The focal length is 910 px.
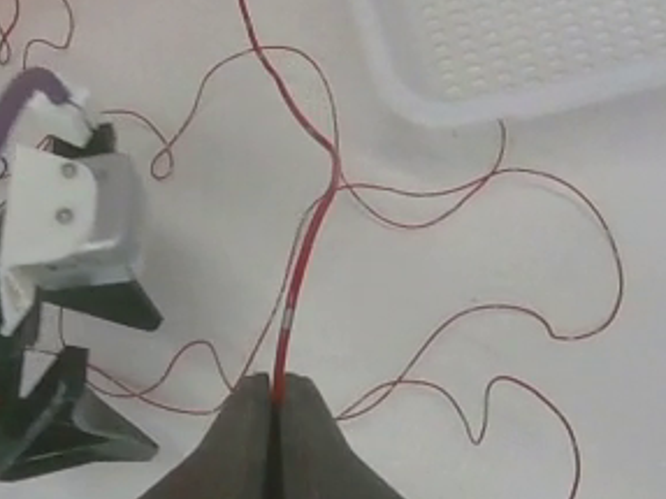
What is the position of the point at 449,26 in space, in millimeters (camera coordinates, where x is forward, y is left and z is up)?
(572, -71, 137)

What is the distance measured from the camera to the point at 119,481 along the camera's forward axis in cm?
50.3

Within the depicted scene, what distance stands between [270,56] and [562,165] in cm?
19.4

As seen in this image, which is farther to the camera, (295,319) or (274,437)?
(295,319)

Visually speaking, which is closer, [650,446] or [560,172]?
[650,446]

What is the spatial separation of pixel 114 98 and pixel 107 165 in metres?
0.281

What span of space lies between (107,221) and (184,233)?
24.0 centimetres

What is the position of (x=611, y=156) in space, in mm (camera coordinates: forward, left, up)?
(540, -161, 53)

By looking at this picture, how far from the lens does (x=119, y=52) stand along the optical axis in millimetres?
593

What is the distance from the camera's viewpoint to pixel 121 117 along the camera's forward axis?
1.897ft

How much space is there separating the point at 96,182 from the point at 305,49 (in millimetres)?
297

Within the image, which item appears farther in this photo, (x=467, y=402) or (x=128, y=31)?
(x=128, y=31)

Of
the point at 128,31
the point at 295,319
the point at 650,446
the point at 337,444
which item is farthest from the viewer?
the point at 128,31

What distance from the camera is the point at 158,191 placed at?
55.9cm

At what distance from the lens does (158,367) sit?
52.2cm

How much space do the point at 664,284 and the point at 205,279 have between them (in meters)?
0.262

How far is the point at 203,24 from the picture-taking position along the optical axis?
594 millimetres

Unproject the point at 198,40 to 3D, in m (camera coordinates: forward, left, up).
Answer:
(0.590, 0.088, 0.135)

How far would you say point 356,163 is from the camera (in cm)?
55.3

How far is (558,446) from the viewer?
0.490 m

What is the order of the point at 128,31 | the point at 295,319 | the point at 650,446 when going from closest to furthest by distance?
the point at 650,446, the point at 295,319, the point at 128,31

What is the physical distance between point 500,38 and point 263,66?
14.7 centimetres

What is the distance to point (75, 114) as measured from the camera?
12.57 inches
